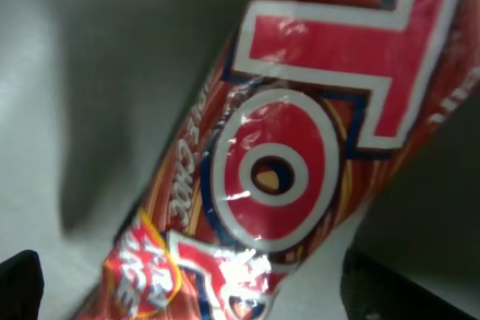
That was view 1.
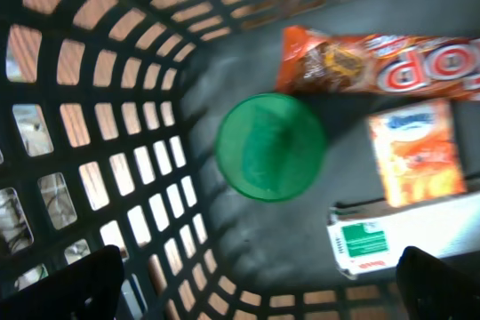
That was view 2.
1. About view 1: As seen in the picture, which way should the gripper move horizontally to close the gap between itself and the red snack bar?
right
